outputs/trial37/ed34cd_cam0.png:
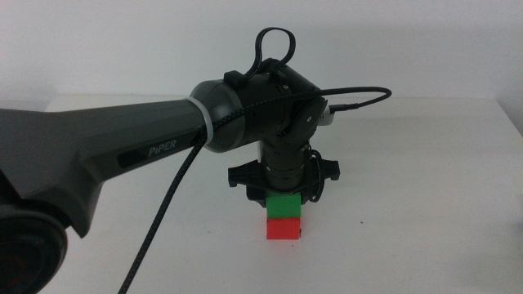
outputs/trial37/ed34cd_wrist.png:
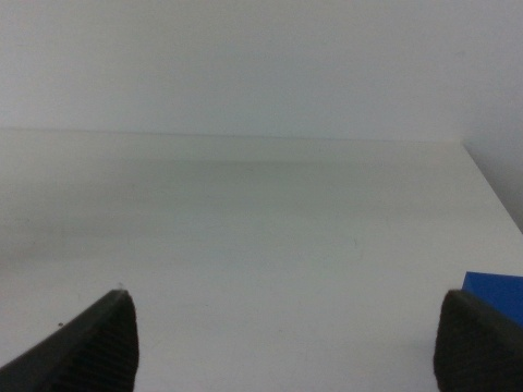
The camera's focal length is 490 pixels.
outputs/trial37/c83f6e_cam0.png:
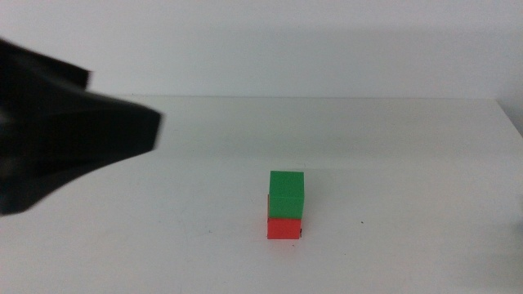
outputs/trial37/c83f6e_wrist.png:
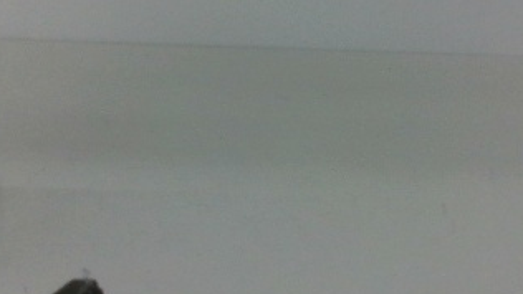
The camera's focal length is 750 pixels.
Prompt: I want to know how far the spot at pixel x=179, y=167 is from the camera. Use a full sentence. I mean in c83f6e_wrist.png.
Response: The camera sees the spot at pixel x=179, y=167 at a depth of 47.8 centimetres.

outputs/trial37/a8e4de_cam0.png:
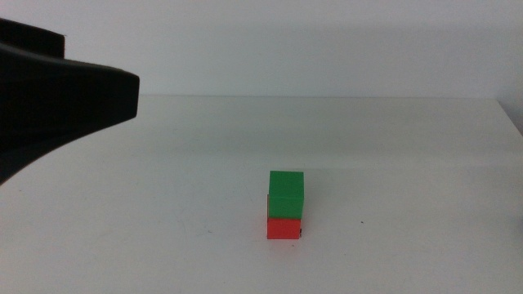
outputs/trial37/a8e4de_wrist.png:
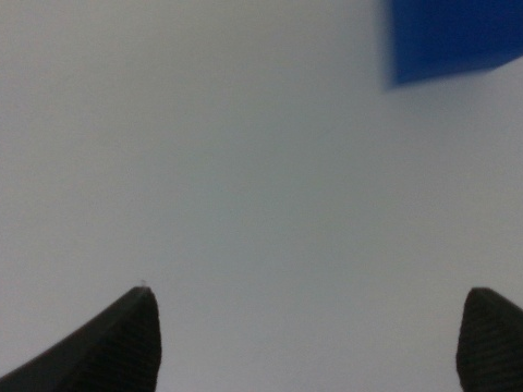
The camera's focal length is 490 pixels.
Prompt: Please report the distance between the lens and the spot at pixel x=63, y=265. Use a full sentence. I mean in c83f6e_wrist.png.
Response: Measured from the camera, the spot at pixel x=63, y=265 is 39.8 centimetres away.

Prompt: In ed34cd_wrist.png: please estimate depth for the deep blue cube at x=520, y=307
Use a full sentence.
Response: The z-distance from the camera to the deep blue cube at x=520, y=307 is 28.2 centimetres.

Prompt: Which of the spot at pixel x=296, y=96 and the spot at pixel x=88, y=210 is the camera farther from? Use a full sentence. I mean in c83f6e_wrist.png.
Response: Between the spot at pixel x=296, y=96 and the spot at pixel x=88, y=210, the object deeper in the scene is the spot at pixel x=296, y=96.

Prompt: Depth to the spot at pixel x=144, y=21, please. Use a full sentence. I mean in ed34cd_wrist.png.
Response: Measured from the camera, the spot at pixel x=144, y=21 is 57.9 centimetres away.

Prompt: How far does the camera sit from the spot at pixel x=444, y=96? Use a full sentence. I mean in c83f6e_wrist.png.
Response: The spot at pixel x=444, y=96 is at a depth of 56.5 centimetres.

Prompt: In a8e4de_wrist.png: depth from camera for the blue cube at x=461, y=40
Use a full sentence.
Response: The estimated depth of the blue cube at x=461, y=40 from the camera is 18.4 centimetres.

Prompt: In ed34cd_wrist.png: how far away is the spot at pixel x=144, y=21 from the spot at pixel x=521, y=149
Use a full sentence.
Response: The distance of the spot at pixel x=521, y=149 from the spot at pixel x=144, y=21 is about 49.1 centimetres.

